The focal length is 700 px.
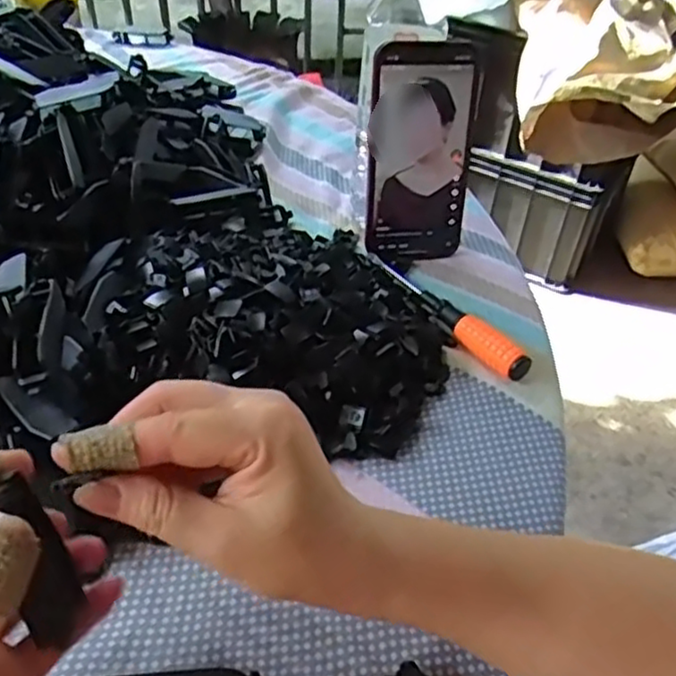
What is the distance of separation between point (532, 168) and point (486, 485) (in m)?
1.560

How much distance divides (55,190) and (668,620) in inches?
17.94

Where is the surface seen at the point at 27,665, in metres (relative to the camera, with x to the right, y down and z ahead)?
(-0.116, 0.122, 0.263)

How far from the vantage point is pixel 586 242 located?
75.50 inches

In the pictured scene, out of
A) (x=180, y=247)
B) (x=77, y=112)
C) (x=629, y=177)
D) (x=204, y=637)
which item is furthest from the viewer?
(x=629, y=177)

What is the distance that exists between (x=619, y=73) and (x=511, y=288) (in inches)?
43.93

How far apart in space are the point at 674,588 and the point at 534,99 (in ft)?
4.470

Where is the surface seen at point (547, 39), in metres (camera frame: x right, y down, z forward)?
(0.456, -0.649, 1.529)

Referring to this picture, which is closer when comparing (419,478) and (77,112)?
(419,478)

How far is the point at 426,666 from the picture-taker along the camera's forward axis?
31.3 cm

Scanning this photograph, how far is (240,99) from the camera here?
773 millimetres

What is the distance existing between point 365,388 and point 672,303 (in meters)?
1.810

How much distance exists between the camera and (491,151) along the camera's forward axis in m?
1.874

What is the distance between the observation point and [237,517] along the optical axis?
244 millimetres

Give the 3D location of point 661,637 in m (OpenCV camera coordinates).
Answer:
(0.137, 0.127, 0.299)

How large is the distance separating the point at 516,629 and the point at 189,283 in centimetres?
27.7

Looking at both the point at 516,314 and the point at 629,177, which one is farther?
the point at 629,177

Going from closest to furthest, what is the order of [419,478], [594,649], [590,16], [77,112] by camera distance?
[594,649]
[419,478]
[77,112]
[590,16]

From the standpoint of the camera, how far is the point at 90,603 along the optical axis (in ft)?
0.912

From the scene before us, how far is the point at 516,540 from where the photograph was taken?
0.302m

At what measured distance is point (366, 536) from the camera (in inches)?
10.52

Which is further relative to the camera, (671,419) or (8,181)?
(671,419)

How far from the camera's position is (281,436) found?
0.247 meters
